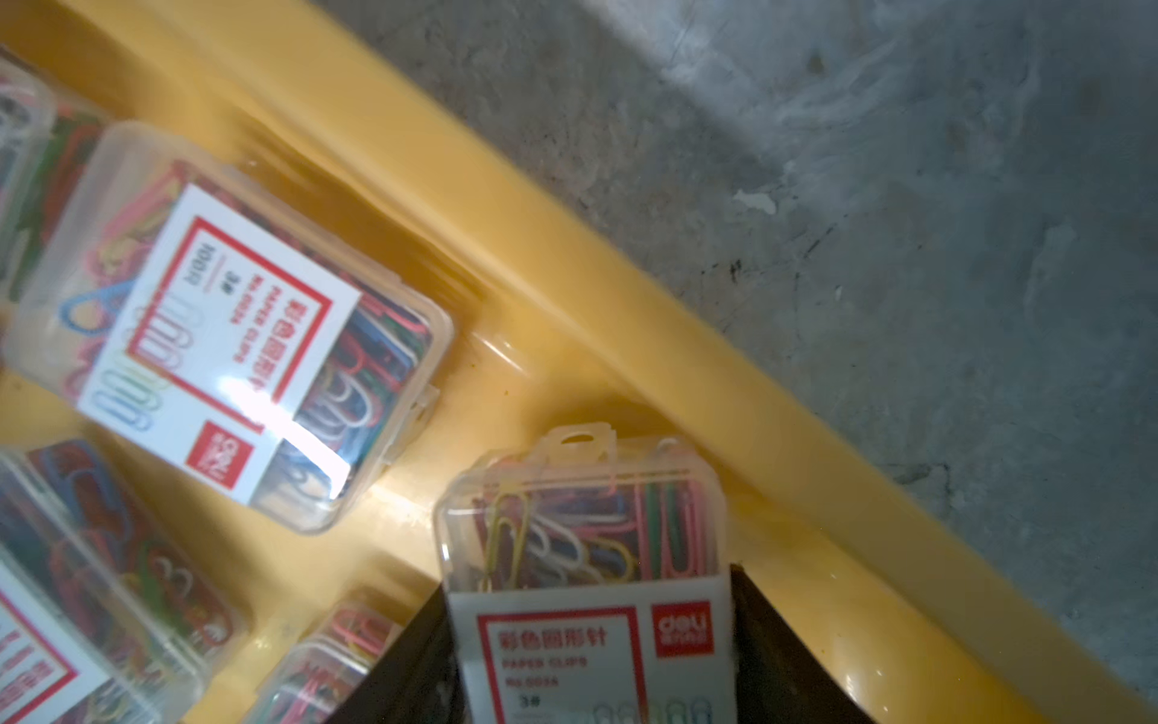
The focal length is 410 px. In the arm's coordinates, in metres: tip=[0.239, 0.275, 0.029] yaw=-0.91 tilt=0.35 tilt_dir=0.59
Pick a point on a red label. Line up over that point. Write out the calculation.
Red label: at (681, 622)
Spot straight below the gripper: (590, 591)
Offset right in the image ≈ 0.015 m
Offset up in the image ≈ 0.010 m, ignoring height (the point only appears below the landing spot because of the viewpoint)
Image right, in the arm's axes = (cos(yaw), sin(yaw)) = (cos(-0.91), sin(-0.91)) = (0.614, -0.790)
Image up, in the arm's axes = (-sin(yaw), cos(yaw)) = (0.790, 0.614)
Move = offset right × image right + offset up × image up = 0.015 × (0.614, -0.790) + 0.010 × (0.790, 0.614) = (0.017, -0.006) m
New position = tip + move = (0.239, 0.275) + (0.017, -0.006) = (0.256, 0.269) m
Length of the move = √(0.017² + (-0.006)²) = 0.018 m
Lined up before moving (within 0.02 m)? 0.018 < 0.02, so yes
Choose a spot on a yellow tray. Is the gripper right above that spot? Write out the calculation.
Yellow tray: at (537, 335)
Spot straight below the gripper: (590, 591)
Offset right in the image ≈ -0.013 m
Offset up in the image ≈ 0.055 m
Image right, in the arm's axes = (cos(yaw), sin(yaw)) = (cos(-0.91), sin(-0.91)) = (0.614, -0.790)
Image up, in the arm's axes = (-sin(yaw), cos(yaw)) = (0.790, 0.614)
Move = offset right × image right + offset up × image up = -0.013 × (0.614, -0.790) + 0.055 × (0.790, 0.614) = (0.035, 0.044) m
New position = tip + move = (0.239, 0.275) + (0.035, 0.044) = (0.274, 0.319) m
Length of the move = √(0.035² + 0.044²) = 0.056 m
Lined up (within 0.02 m)? 0.056 ≥ 0.02, so no
